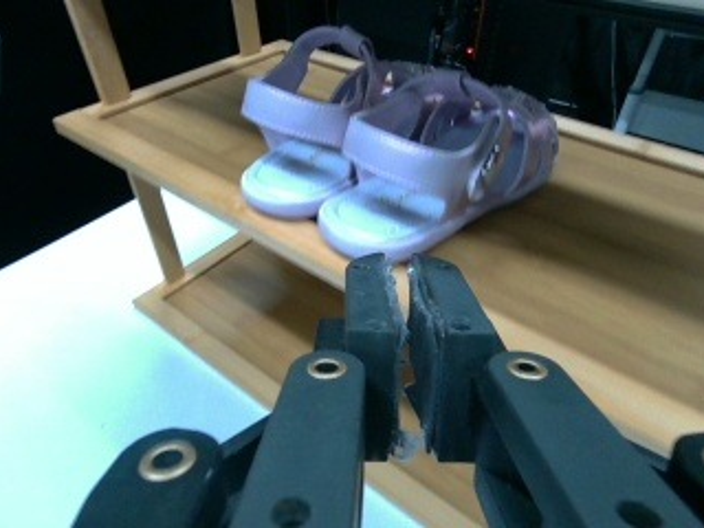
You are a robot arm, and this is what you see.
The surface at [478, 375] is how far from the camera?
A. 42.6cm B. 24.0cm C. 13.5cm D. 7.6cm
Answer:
D
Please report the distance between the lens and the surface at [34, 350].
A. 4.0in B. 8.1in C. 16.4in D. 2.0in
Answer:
C
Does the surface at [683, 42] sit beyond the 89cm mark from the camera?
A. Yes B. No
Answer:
A
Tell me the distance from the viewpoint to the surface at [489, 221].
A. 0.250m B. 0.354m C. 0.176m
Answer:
A
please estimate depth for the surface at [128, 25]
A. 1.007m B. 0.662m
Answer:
B
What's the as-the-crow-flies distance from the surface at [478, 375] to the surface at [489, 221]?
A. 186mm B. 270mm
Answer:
A
